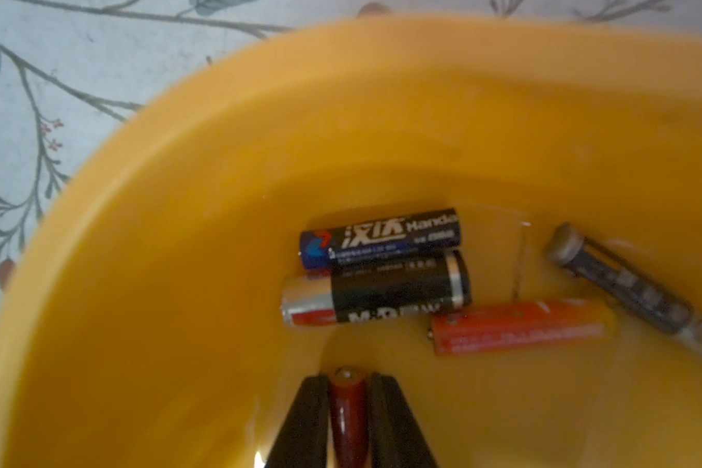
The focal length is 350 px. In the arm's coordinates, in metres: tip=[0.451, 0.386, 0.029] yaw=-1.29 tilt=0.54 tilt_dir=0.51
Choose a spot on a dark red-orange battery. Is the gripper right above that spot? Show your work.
Dark red-orange battery: pixel (348, 434)
Spot straight below the gripper: (349, 399)
Gap right in the picture ~ 0.002 m
Gap up in the picture ~ 0.000 m
Picture right, in the arm's axes = (cos(yaw), sin(yaw)) = (cos(-1.29), sin(-1.29)) = (0.277, -0.961)
Picture up, in the arm's axes = (-sin(yaw), cos(yaw)) = (0.961, 0.277)
Move = gap right * picture right + gap up * picture up = 0.002 * (0.277, -0.961) + 0.000 * (0.961, 0.277) = (0.001, -0.002) m
New position = tip + move = (0.451, 0.386) + (0.001, -0.002) = (0.452, 0.384) m
Length of the move = sqrt(0.001**2 + (-0.002)**2) = 0.002 m
Lined up (within 0.02 m)? 0.002 < 0.02, so yes
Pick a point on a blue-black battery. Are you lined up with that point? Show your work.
Blue-black battery: pixel (379, 236)
Spot straight below the gripper: (349, 399)
Gap right in the picture ~ 0.009 m
Gap up in the picture ~ 0.041 m
Picture right, in the arm's axes = (cos(yaw), sin(yaw)) = (cos(-1.29), sin(-1.29)) = (0.277, -0.961)
Picture up, in the arm's axes = (-sin(yaw), cos(yaw)) = (0.961, 0.277)
Move = gap right * picture right + gap up * picture up = 0.009 * (0.277, -0.961) + 0.041 * (0.961, 0.277) = (0.042, 0.003) m
New position = tip + move = (0.451, 0.386) + (0.042, 0.003) = (0.493, 0.389) m
Length of the move = sqrt(0.042**2 + 0.003**2) = 0.042 m
Lined up (within 0.02 m)? 0.042 >= 0.02, so no
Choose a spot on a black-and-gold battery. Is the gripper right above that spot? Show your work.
Black-and-gold battery: pixel (377, 286)
Spot straight below the gripper: (349, 399)
Gap right in the picture ~ 0.009 m
Gap up in the picture ~ 0.030 m
Picture right, in the arm's axes = (cos(yaw), sin(yaw)) = (cos(-1.29), sin(-1.29)) = (0.277, -0.961)
Picture up, in the arm's axes = (-sin(yaw), cos(yaw)) = (0.961, 0.277)
Move = gap right * picture right + gap up * picture up = 0.009 * (0.277, -0.961) + 0.030 * (0.961, 0.277) = (0.031, 0.000) m
New position = tip + move = (0.451, 0.386) + (0.031, 0.000) = (0.482, 0.386) m
Length of the move = sqrt(0.031**2 + 0.000**2) = 0.031 m
Lined up (within 0.02 m)? 0.031 >= 0.02, so no
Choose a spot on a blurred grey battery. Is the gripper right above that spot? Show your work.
Blurred grey battery: pixel (639, 294)
Spot straight below the gripper: (349, 399)
Gap right in the picture ~ 0.074 m
Gap up in the picture ~ 0.029 m
Picture right, in the arm's axes = (cos(yaw), sin(yaw)) = (cos(-1.29), sin(-1.29)) = (0.277, -0.961)
Picture up, in the arm's axes = (-sin(yaw), cos(yaw)) = (0.961, 0.277)
Move = gap right * picture right + gap up * picture up = 0.074 * (0.277, -0.961) + 0.029 * (0.961, 0.277) = (0.048, -0.063) m
New position = tip + move = (0.451, 0.386) + (0.048, -0.063) = (0.499, 0.323) m
Length of the move = sqrt(0.048**2 + (-0.063)**2) = 0.079 m
Lined up (within 0.02 m)? 0.079 >= 0.02, so no
